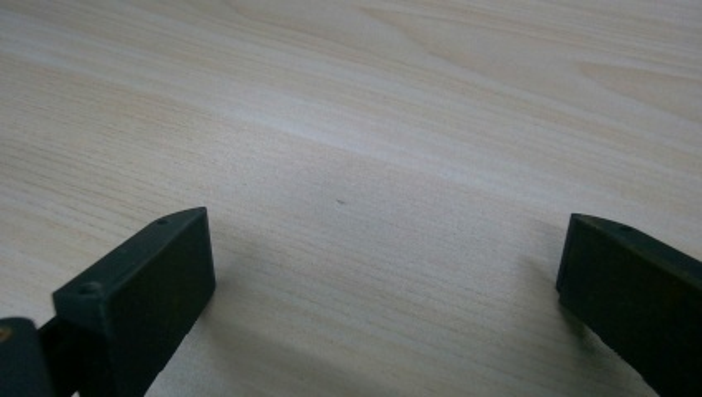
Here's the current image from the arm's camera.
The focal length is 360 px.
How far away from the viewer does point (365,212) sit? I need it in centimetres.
About 8.8 centimetres.

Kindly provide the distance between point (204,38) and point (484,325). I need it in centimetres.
Estimated: 11.8 centimetres.

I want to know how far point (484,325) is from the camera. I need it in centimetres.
I'd say 7.6 centimetres.

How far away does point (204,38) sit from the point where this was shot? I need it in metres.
I'd say 0.118 metres.

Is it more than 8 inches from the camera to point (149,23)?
no

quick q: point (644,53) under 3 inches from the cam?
no

